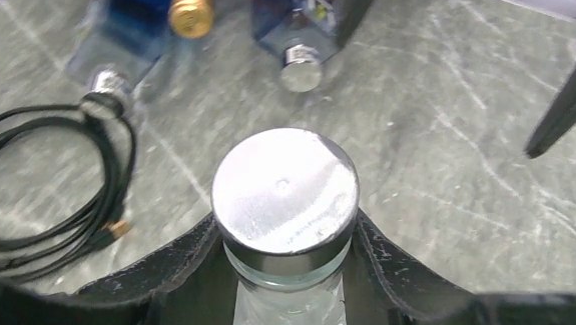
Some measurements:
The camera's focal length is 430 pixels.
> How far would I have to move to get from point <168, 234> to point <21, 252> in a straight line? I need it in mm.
114 mm.
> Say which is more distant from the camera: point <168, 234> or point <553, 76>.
Point <553, 76>.
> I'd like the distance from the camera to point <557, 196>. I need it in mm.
360 mm.
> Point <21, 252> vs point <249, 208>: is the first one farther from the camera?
Yes.
